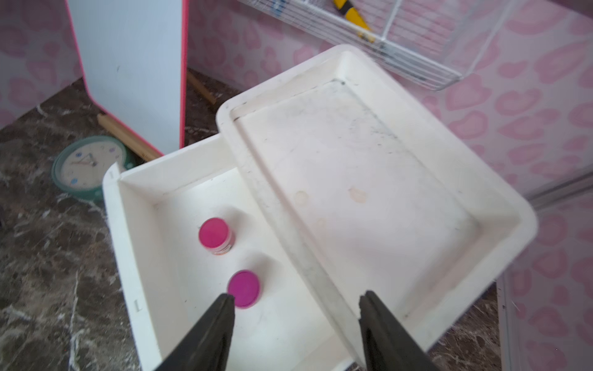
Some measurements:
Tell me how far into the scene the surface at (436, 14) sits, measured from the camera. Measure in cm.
35.4 centimeters
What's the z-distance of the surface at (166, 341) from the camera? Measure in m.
0.167 meters
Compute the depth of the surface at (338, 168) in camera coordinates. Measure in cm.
22.2 centimeters
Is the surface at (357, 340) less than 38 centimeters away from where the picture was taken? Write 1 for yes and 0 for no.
1
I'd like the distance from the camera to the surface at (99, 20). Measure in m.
0.338 meters
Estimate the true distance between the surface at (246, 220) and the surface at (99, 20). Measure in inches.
15.7 inches
